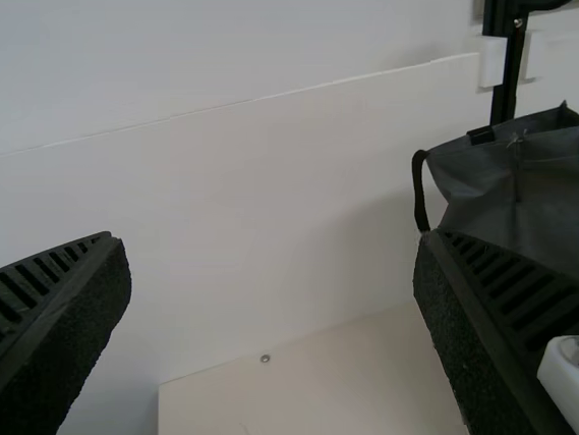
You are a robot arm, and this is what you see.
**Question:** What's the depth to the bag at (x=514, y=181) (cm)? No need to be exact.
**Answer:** It's about 36 cm away.

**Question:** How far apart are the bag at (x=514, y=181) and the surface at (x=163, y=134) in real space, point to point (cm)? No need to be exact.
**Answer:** Approximately 37 cm.

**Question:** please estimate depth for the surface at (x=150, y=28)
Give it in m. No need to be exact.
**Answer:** Maybe 0.42 m.

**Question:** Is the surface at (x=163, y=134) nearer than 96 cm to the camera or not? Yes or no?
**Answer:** yes

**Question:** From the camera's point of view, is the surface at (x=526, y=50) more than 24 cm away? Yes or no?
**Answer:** yes

